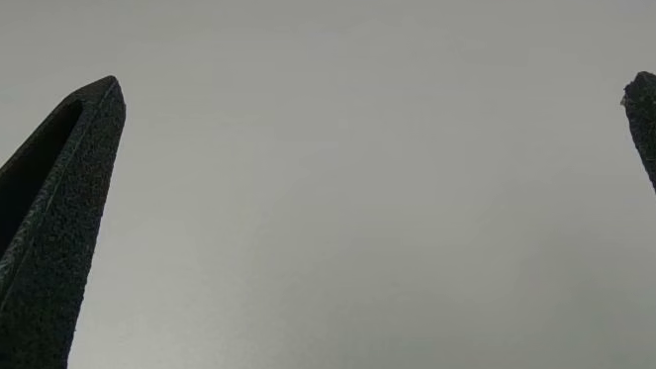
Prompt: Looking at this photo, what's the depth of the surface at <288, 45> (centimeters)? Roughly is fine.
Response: Around 37 centimeters.

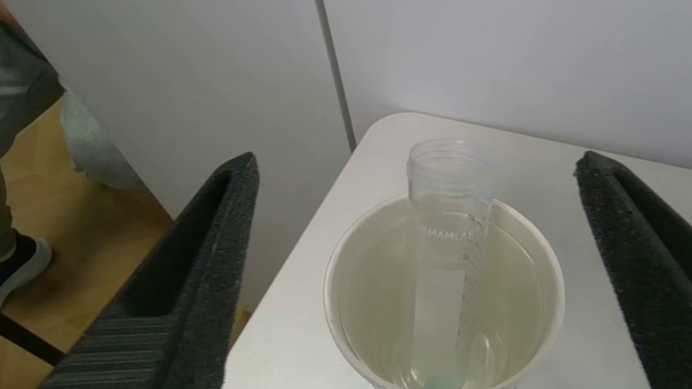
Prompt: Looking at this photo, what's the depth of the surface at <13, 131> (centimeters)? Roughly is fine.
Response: Around 99 centimeters.

